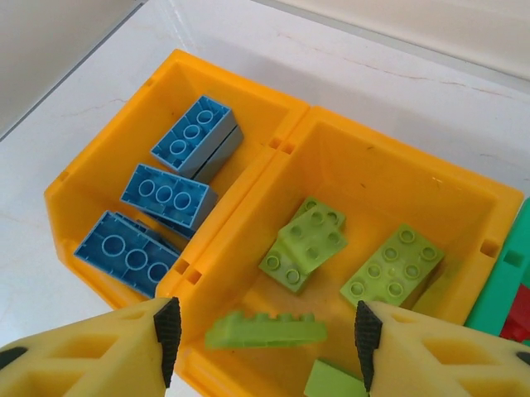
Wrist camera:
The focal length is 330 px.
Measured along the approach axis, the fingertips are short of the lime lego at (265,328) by 6.5 cm.
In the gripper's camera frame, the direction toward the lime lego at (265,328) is down.
